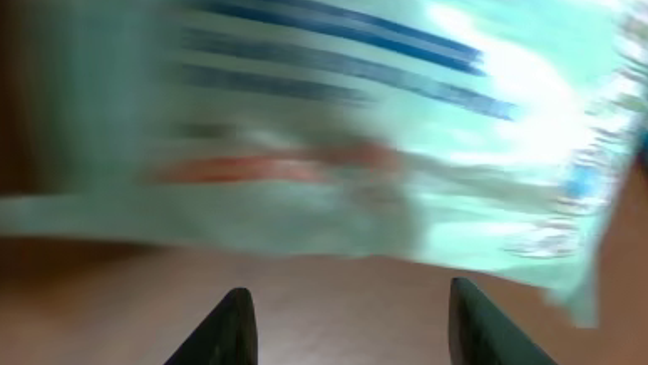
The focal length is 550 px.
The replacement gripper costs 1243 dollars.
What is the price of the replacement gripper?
The replacement gripper costs 1243 dollars.
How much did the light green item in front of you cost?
Can't tell from the photo.
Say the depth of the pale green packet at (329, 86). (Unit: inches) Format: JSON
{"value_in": 3.4}
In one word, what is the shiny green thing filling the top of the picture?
Packet
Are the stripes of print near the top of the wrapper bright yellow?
No, they are blue.
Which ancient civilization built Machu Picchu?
The Inca
